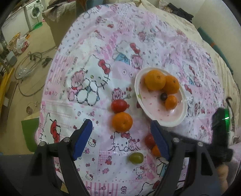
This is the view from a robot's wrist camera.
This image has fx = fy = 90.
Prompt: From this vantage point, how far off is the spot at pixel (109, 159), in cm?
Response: Depth: 16 centimeters.

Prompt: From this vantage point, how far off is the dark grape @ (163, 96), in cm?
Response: Depth: 26 centimeters.

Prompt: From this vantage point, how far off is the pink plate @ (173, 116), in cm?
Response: Depth: 25 centimeters.

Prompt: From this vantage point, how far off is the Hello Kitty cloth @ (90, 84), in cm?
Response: Depth: 21 centimeters.

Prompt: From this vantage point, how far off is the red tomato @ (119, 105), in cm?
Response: Depth: 20 centimeters.

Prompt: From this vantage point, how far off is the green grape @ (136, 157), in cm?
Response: Depth: 17 centimeters.

